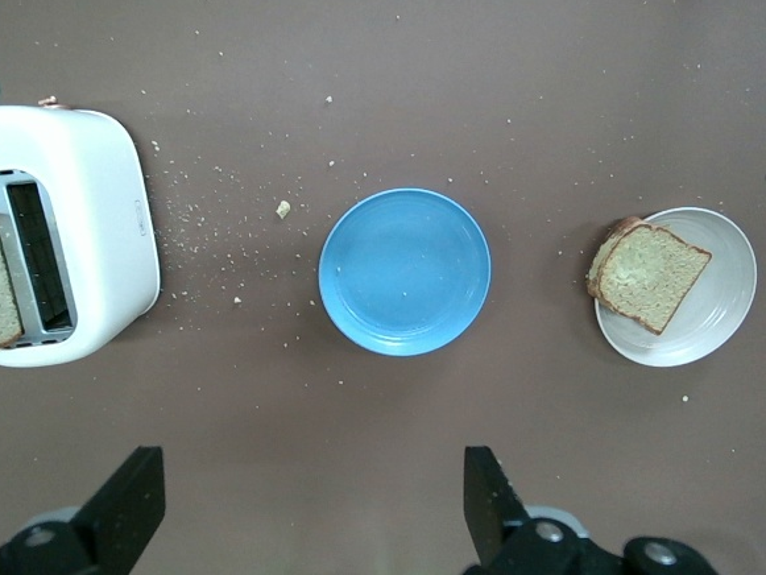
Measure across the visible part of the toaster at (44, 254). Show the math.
True size ≈ 21.6 cm
Edges: (14, 106), (66, 362)
Apparent size = √((66 - 14)² + (362 - 106)²) = 261 px
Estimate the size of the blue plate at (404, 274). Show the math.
True size ≈ 19.6 cm
Edges: (319, 272), (489, 272)
Apparent size = 489 - 319 = 170 px
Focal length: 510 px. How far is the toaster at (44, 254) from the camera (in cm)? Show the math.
Distance = focal length · true size / apparent size = 510 · 21.6 / 261 = 42.2 cm
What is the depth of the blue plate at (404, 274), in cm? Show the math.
Distance = focal length · true size / apparent size = 510 · 19.6 / 170 = 58.8 cm
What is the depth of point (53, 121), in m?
0.413
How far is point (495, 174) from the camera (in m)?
0.586
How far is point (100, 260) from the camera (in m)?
0.440
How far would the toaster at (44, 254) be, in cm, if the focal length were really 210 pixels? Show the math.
Distance = focal length · true size / apparent size = 210 · 21.6 / 261 = 17.4 cm
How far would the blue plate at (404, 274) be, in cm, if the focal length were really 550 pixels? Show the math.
Distance = focal length · true size / apparent size = 550 · 19.6 / 170 = 63.4 cm
